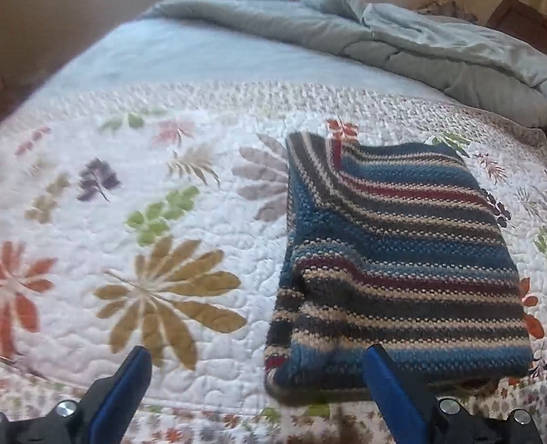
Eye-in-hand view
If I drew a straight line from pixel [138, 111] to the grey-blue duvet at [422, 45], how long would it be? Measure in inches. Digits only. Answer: 29.7
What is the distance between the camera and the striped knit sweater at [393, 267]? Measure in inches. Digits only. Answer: 8.5
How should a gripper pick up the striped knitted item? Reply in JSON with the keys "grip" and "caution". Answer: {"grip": "Pinch through several folded layers along one edge and lift slowly", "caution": "Avoid snagging the knit or letting the folds come undone"}
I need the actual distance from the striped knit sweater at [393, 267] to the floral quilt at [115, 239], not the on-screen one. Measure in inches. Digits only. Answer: 11.0
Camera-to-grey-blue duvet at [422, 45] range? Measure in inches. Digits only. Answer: 25.4
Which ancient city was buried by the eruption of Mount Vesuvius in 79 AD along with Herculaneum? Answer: Pompeii was buried by that eruption along with Herculaneum.
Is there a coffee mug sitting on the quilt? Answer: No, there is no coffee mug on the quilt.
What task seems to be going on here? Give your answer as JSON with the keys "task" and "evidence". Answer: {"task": "Folding or handling a knitted garment on a bed", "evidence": "A striped knit lies folded on the quilt, with the gripper's fingers close to it"}
